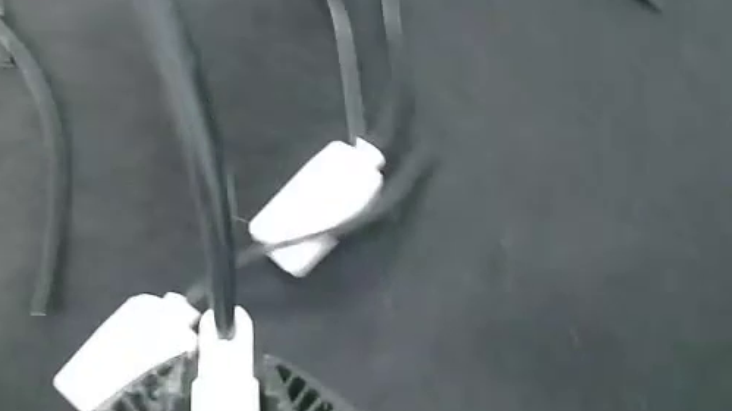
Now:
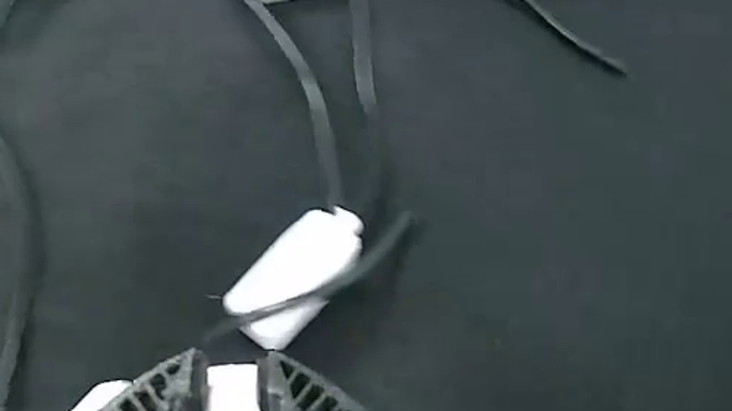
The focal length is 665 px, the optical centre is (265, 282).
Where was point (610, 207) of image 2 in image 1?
[621, 146]
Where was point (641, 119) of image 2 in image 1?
[664, 57]
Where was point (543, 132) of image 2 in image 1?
[567, 66]
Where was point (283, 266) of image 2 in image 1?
[306, 198]
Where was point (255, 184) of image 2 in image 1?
[280, 106]
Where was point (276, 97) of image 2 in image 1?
[304, 14]
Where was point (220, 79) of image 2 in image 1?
out of view
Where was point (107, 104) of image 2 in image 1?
[133, 13]
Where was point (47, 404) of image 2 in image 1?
[82, 311]
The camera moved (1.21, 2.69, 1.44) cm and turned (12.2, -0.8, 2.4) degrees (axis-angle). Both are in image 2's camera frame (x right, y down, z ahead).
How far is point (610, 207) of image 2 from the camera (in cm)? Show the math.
Same point in image 1: (621, 146)
Lens distortion: small
Corrected for the turn = (621, 146) rotated by (-12.2, 0.8, -2.4) degrees = (622, 274)
Disparity in y = 274 − 207 = 67 px
Pixels from centre = 274 − 282 = -8 px
Depth = (focal length × move down − pixels from centre × move ahead) ÷ disparity = (665 × 2.69 − (-8) × 1.44) ÷ 67 = (1788.85 − (-11.52)) ÷ 67 = 1800.37 ÷ 67 = 26.9 cm
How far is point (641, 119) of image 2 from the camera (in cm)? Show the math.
Same point in image 1: (664, 57)
Lens distortion: small
Corrected for the turn = (664, 57) rotated by (-12.2, 0.8, -2.4) degrees = (650, 189)
Disparity in y = 189 − 119 = 70 px
Pixels from centre = 189 − 282 = -93 px
Depth = (focal length × move down − pixels from centre × move ahead) ÷ disparity = (665 × 2.69 − (-93) × 1.44) ÷ 70 = (1788.85 − (-133.92)) ÷ 70 = 1922.77 ÷ 70 = 27.5 cm
